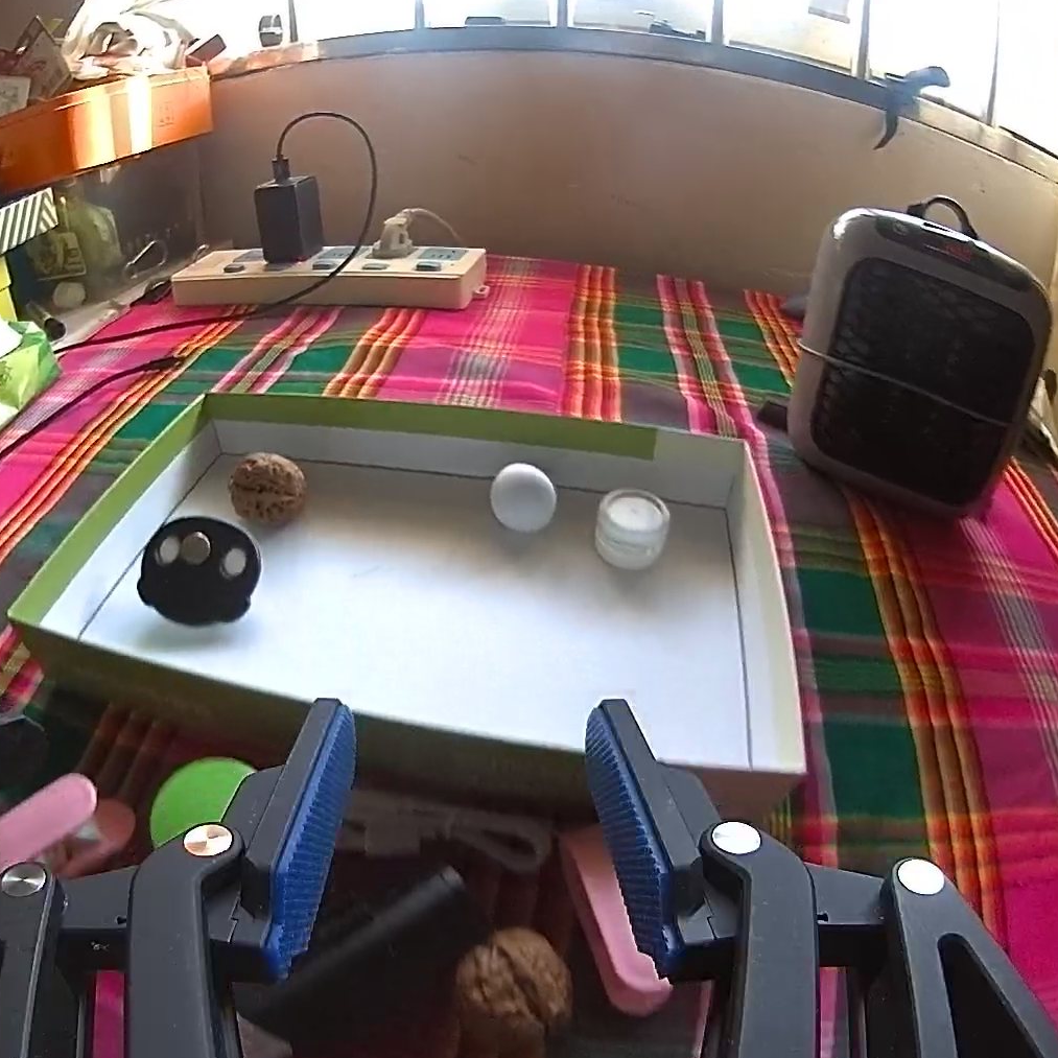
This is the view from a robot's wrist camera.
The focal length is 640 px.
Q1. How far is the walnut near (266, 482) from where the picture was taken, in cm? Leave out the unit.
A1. 24.0

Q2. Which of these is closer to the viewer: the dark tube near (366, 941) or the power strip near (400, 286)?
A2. dark tube

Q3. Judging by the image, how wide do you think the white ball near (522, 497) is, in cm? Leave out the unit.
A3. 2.5

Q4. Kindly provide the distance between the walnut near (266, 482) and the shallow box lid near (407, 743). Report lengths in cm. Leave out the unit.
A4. 13.1

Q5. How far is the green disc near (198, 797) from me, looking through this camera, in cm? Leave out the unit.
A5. 14.0

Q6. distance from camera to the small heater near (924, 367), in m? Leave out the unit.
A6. 0.215

